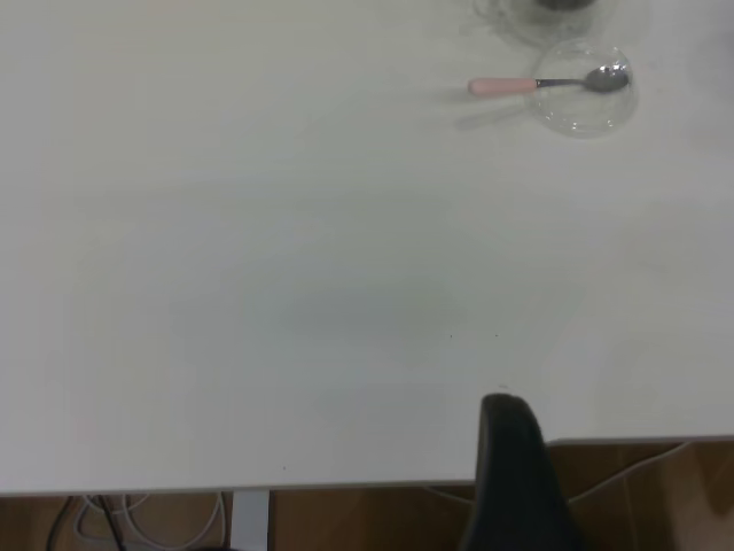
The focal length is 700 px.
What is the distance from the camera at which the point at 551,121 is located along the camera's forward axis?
559 millimetres

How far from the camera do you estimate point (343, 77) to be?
579 mm

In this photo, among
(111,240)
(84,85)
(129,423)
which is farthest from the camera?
(84,85)

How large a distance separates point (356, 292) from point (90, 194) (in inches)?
8.52

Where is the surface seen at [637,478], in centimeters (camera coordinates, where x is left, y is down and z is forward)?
(-50.2, 37.3, 135.8)

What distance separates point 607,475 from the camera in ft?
4.461

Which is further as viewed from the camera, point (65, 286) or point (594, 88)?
point (594, 88)

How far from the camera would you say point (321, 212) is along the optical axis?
528 millimetres

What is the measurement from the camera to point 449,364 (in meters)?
0.482

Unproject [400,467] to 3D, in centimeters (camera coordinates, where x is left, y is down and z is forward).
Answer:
(-1.7, 11.9, 45.6)

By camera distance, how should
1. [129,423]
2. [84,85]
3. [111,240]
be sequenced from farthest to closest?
[84,85] → [111,240] → [129,423]

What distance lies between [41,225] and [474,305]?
32.3 centimetres

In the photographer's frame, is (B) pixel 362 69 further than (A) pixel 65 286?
Yes

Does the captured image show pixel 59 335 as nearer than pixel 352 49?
Yes

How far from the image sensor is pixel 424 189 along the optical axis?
1.759 ft

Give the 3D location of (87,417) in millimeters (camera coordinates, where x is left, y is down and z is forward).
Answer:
(190, 88, 468)

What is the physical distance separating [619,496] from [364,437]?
3.427ft

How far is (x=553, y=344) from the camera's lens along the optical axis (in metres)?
0.488

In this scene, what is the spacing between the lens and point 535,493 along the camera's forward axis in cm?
9.1

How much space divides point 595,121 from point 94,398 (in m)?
0.424

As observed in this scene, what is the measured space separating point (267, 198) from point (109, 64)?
0.608 feet

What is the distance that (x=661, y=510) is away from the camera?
133.5 cm

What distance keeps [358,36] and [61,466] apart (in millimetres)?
402
